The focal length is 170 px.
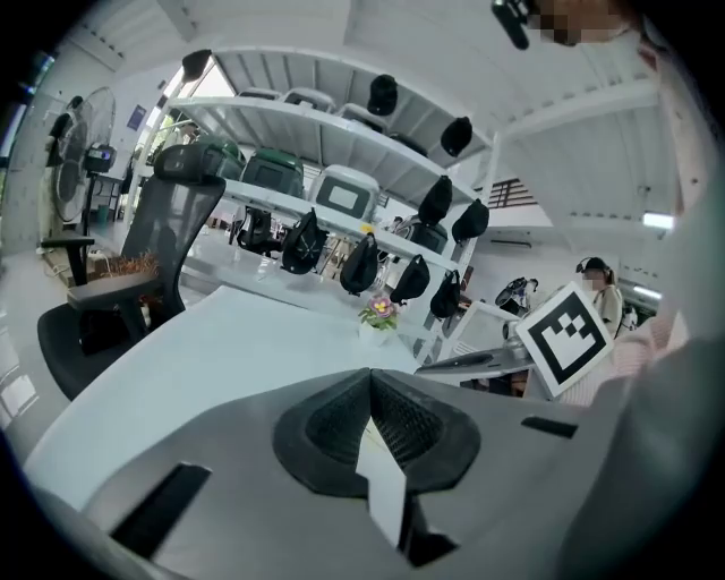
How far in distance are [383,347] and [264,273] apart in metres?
0.70

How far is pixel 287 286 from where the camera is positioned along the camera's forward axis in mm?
775

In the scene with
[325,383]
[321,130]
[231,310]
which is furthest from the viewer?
[321,130]

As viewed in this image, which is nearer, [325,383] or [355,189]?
[325,383]

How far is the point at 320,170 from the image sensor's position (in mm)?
1093

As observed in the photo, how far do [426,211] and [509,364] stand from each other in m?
0.76

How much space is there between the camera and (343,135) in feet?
2.19

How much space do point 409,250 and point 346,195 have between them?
1.287 ft

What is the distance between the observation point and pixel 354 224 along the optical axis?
69.6 cm

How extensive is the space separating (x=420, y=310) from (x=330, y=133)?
1237mm

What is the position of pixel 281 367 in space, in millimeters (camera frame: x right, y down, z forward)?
(-160, 151, 287)

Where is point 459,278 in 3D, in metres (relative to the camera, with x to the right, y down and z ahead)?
(0.500, -0.053, 0.853)

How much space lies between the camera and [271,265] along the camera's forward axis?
1.01 m

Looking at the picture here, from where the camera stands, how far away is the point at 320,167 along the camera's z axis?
1.07 m

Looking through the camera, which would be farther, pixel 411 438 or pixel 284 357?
pixel 284 357

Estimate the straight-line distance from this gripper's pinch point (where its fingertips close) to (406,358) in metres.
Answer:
0.42

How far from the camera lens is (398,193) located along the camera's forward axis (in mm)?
1198

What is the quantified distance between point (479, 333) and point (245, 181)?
150.2cm

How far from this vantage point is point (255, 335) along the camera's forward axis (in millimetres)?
338

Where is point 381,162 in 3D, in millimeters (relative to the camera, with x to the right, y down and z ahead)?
(84, -708, 836)

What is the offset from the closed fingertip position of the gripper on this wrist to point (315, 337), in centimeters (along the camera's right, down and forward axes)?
(-14.4, 7.8, 32.7)

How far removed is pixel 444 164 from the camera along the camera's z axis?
46.11 inches

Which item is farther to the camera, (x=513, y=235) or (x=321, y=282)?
(x=513, y=235)

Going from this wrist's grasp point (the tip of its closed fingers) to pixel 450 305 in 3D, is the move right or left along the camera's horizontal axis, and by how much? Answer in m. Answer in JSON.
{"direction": "right", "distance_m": 0.438}

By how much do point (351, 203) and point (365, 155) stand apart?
36.1 centimetres

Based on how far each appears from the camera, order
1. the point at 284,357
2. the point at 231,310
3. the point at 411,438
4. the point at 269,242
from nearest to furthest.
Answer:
the point at 411,438
the point at 284,357
the point at 231,310
the point at 269,242

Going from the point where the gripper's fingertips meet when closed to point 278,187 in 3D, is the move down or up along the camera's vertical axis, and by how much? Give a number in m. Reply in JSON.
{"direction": "up", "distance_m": 0.536}
